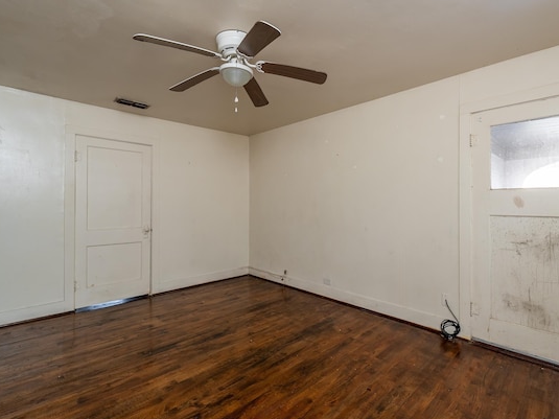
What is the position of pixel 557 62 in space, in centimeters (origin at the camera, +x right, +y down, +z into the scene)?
(223, -118, 216)

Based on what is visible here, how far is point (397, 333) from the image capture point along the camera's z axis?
2855 mm

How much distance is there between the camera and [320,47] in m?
2.27

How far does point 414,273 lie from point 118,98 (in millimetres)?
3945

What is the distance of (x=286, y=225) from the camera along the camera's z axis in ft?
15.2

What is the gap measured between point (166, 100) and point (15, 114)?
1557mm

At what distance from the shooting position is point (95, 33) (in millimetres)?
2193

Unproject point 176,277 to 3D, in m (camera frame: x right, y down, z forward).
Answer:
(-1.56, 1.03, 4.53)

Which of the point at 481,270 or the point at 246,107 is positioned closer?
the point at 481,270

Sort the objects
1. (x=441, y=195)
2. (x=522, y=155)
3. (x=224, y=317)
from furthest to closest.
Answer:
(x=224, y=317) → (x=441, y=195) → (x=522, y=155)

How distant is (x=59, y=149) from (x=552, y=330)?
5282 mm

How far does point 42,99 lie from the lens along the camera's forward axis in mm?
3476

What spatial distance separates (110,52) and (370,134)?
2.71 m

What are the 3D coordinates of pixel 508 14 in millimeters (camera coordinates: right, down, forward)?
(1519, -1295, 1805)

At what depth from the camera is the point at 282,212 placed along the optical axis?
471cm

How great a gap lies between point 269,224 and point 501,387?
142 inches

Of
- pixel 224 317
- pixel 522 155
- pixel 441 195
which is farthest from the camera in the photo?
pixel 224 317

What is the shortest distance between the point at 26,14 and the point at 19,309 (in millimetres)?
3020

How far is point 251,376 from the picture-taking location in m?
2.23

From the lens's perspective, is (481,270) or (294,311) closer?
(481,270)

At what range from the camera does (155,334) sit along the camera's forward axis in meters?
3.02

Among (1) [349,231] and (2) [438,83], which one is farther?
(1) [349,231]

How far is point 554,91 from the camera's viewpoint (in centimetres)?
217
